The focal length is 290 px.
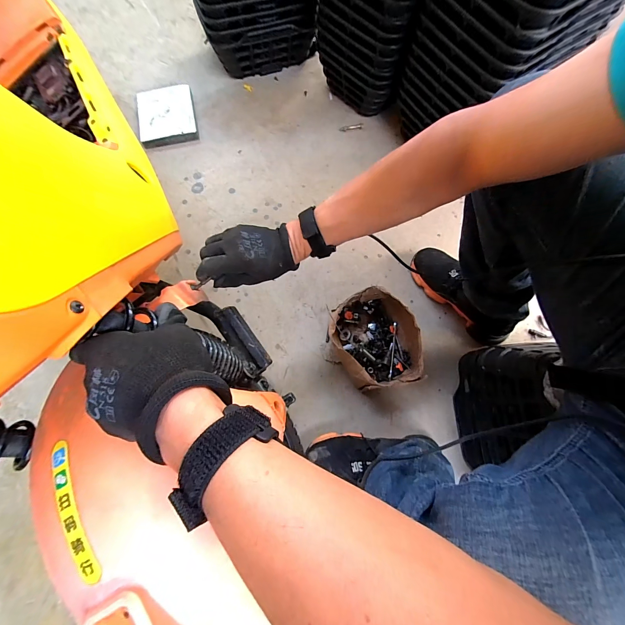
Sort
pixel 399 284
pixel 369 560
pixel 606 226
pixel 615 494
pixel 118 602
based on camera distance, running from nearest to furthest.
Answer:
pixel 369 560
pixel 118 602
pixel 615 494
pixel 606 226
pixel 399 284

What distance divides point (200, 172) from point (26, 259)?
520 millimetres

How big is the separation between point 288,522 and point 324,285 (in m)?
0.603

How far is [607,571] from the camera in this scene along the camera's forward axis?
0.167m

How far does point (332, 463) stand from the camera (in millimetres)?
538

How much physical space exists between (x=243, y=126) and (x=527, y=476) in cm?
99.5

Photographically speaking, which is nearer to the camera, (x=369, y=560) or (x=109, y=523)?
(x=369, y=560)

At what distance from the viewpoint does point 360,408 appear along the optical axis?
62.1cm

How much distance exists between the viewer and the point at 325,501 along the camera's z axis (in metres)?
0.141

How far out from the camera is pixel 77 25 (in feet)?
3.158

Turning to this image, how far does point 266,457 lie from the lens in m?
0.157

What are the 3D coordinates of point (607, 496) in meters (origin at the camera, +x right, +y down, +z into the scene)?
(0.229, 0.143, 0.222)

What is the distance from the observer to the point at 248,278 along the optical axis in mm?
405

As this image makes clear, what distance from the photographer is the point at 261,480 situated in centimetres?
14.5

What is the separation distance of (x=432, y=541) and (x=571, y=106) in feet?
1.001

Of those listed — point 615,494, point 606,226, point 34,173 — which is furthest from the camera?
point 34,173

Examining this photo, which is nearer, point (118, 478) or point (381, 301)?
point (118, 478)

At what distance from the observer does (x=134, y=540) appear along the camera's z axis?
0.214 m

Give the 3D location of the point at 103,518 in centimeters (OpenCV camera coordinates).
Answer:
(-15.6, 15.5, 21.5)

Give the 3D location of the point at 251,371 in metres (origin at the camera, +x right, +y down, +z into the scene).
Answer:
(-0.081, 0.079, 0.382)

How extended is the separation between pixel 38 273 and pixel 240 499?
1.528 feet

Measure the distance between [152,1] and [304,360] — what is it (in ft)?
4.488

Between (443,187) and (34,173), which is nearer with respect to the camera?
(443,187)
